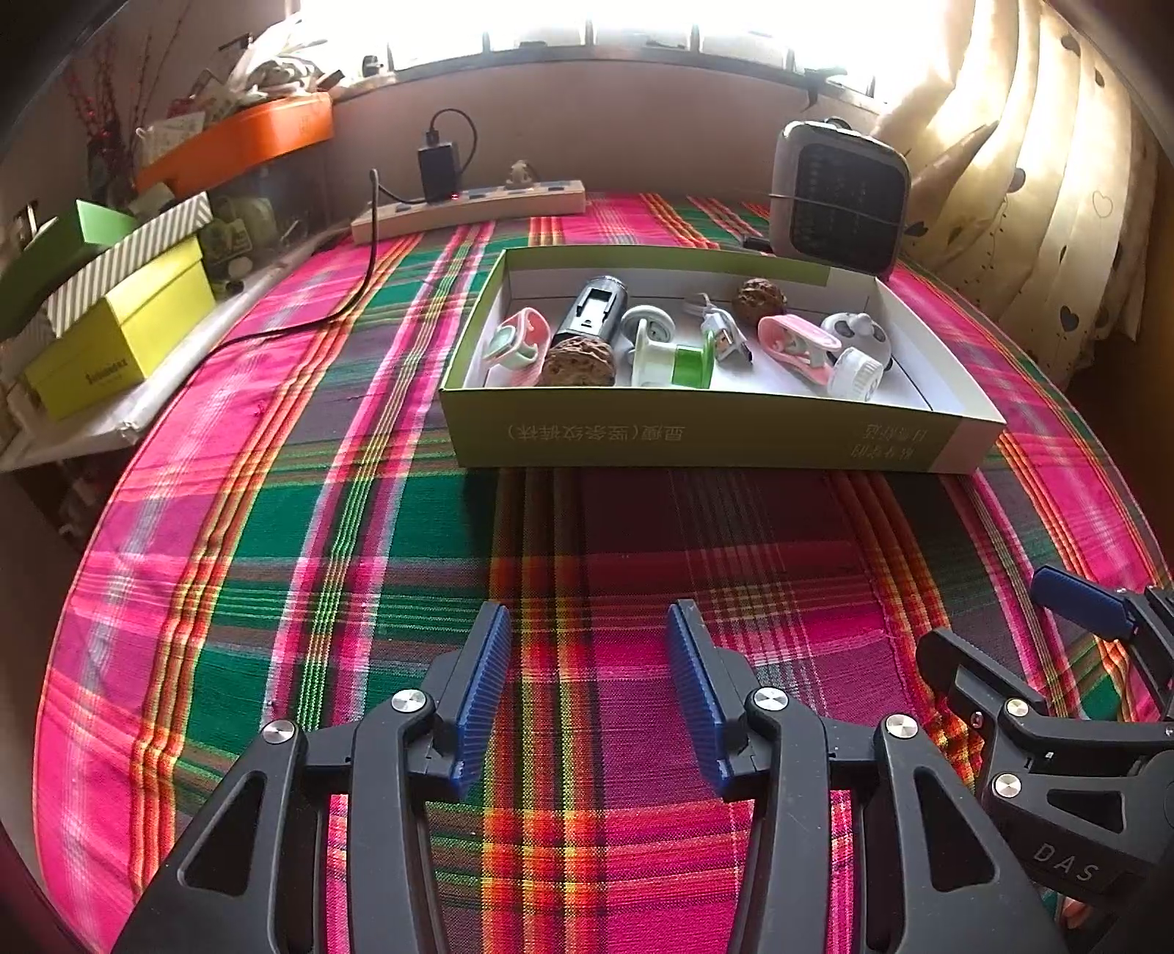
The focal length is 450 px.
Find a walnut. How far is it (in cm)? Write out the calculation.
Pixel: (580, 359)
Edges: (545, 360), (614, 361)
Size in pixels = sqrt((614 - 545)**2 + (361 - 360)**2) = 69 px
Real size ~ 2.7 cm
Distance = focal length * real size / size in pixels = 450 * 2.7 / 69 = 17.6 cm
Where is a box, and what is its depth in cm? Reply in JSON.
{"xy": [760, 415], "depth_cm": 14.1}
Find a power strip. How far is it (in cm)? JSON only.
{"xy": [491, 203], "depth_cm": 38.3}
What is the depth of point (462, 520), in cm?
15.2
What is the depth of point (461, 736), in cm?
7.0
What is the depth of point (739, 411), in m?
0.14
